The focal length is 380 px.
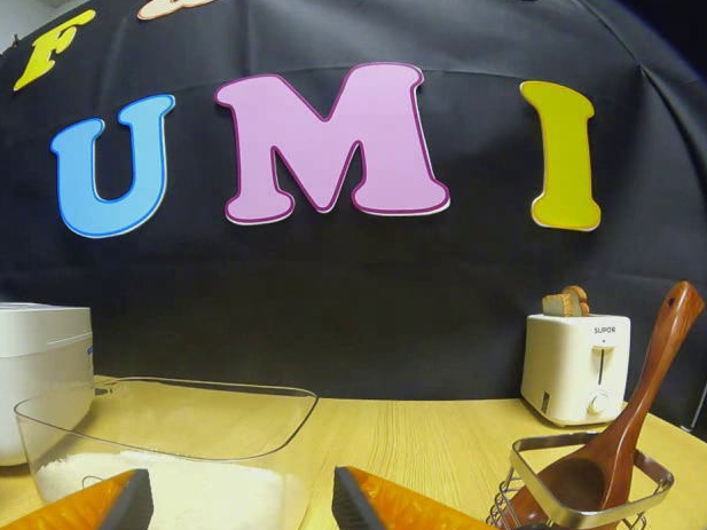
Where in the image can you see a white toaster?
(576, 368)

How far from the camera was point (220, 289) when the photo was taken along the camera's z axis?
23.17 inches

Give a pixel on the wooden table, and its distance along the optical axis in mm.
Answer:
(414, 444), 407 mm

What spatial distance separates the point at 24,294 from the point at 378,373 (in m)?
0.80

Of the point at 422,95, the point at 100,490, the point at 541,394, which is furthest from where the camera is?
the point at 422,95

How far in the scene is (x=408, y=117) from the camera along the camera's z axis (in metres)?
0.56

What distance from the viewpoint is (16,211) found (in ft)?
1.88

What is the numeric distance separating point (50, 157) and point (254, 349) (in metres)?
0.65

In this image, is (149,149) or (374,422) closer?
(374,422)

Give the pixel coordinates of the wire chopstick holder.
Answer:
[587,491]

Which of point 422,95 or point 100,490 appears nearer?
point 100,490

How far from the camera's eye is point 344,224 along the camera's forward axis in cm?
57.6

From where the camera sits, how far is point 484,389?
0.59 meters

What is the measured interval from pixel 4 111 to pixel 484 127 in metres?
1.15

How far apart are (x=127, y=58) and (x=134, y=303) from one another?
621 mm

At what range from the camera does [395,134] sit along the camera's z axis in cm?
56.1

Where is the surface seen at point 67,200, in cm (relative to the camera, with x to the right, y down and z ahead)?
(-55.0, -17.4, 56.6)

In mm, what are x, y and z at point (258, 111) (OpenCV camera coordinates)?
(-138, -300, 565)

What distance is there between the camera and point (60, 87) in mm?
583

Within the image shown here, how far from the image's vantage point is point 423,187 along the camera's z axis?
0.56m

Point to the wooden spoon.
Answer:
(625,433)
